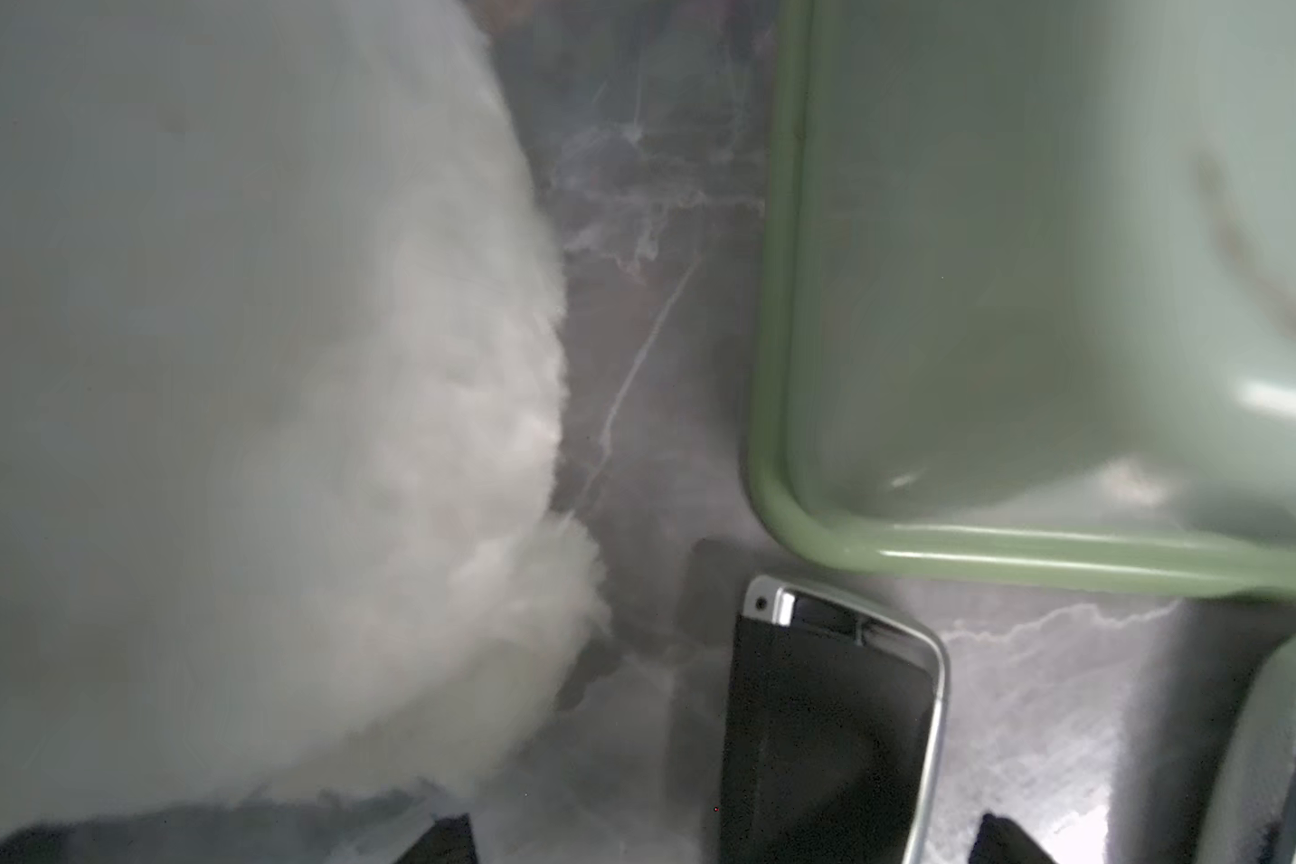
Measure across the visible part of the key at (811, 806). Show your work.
Real span: about 3.8 cm
Edges: (719, 797), (928, 819)
Span in the image = sqrt((928 - 719)^2 + (819 - 797)^2) = 210 px
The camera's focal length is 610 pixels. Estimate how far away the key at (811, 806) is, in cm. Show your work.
Distance from the camera = focal length * real span / span in the image = 610 * 3.8 / 210 = 11.0 cm
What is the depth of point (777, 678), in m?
0.109
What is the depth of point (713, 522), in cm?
12.3
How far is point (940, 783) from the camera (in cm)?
12.3
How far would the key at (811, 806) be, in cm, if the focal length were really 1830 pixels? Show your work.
Distance from the camera = focal length * real span / span in the image = 1830 * 3.8 / 210 = 33.1 cm
